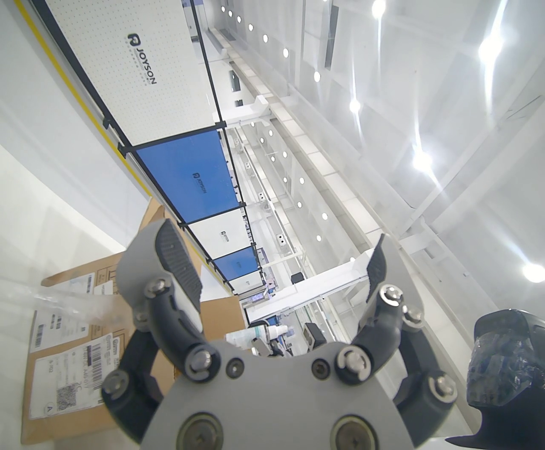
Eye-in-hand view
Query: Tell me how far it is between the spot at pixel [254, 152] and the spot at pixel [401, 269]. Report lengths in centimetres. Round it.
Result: 887 cm
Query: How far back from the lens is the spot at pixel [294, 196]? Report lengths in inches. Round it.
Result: 313 in
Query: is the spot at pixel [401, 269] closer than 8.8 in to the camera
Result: yep
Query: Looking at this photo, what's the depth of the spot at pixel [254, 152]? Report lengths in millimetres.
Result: 8369 mm
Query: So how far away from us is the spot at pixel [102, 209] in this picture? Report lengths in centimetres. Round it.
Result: 156 cm
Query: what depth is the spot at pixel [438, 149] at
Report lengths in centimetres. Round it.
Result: 376 cm
